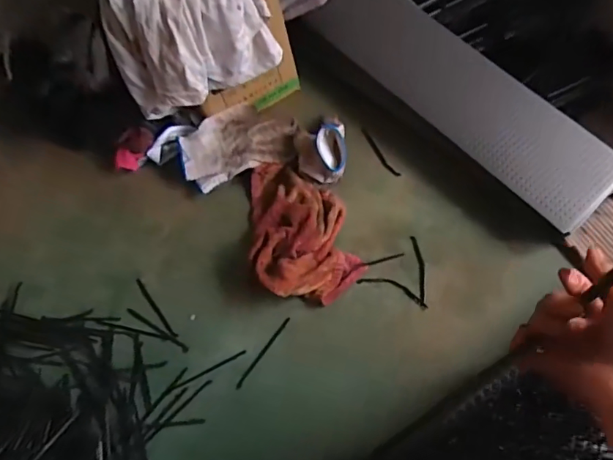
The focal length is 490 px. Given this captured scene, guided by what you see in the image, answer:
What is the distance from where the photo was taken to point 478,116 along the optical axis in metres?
0.76

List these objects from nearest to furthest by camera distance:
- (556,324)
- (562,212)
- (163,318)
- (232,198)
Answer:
(556,324), (562,212), (163,318), (232,198)

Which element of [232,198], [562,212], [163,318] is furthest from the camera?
[232,198]

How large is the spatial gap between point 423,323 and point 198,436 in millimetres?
315

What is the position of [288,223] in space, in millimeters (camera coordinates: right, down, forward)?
(-20, -7, 688)

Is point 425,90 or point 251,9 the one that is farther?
point 425,90

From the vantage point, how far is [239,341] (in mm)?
655

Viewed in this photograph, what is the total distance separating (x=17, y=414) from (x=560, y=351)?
63.8 centimetres

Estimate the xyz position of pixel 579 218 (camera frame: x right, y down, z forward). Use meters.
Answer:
(0.364, -0.016, 0.612)

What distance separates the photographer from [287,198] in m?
0.72

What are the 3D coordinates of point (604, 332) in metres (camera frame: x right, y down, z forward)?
(0.212, 0.072, 0.316)

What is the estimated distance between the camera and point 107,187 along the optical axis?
0.81m

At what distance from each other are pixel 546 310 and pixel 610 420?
10.3 centimetres

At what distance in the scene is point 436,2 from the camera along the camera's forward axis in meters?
1.08

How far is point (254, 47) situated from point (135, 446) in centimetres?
52.5

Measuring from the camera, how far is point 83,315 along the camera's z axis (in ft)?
2.35

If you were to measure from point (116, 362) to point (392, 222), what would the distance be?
0.41 meters

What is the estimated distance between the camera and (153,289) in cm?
72.2

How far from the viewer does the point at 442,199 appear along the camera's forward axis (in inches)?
27.84

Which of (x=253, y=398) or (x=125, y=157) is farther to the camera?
(x=125, y=157)

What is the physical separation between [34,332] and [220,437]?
28.9 centimetres

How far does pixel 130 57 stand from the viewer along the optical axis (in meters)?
0.68

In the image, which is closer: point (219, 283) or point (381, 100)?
point (219, 283)
